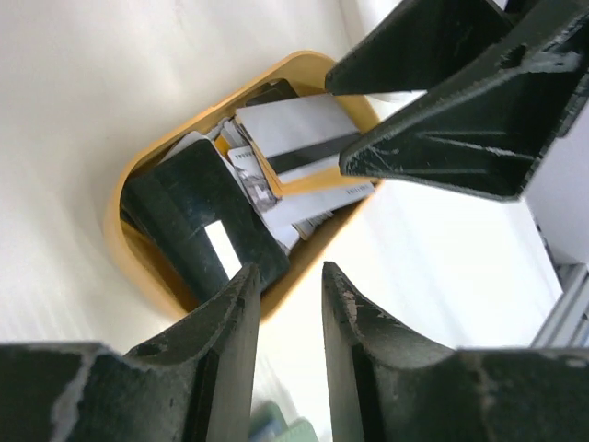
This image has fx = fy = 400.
the spot at pixel (375, 257) z distance from camera: 31 cm
depth to the spot at pixel (289, 81): 27 cm
the spot at pixel (42, 292) distance from viewpoint: 19 cm
point-to-point distance the spot at pixel (289, 81)–the spot at pixel (282, 392): 20 cm
the spot at pixel (451, 80)-the spot at pixel (282, 392) closer to camera: The spot at pixel (451, 80)
